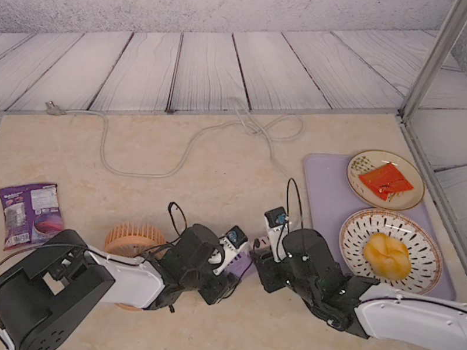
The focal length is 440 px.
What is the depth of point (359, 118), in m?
1.23
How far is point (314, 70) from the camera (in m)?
1.16
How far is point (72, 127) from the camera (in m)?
1.22
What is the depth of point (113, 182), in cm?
108.7
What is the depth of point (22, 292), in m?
0.50
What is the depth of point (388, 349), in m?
0.83
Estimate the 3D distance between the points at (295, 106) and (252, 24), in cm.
30.4
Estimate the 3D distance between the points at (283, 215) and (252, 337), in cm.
25.8
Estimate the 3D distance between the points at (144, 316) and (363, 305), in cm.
43.8
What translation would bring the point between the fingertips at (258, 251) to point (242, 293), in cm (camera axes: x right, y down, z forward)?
-3.0, 9.0, 1.4
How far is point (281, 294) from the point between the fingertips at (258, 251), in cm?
10.2
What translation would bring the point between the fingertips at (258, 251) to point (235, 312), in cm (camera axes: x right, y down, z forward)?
-4.9, 11.7, -1.9
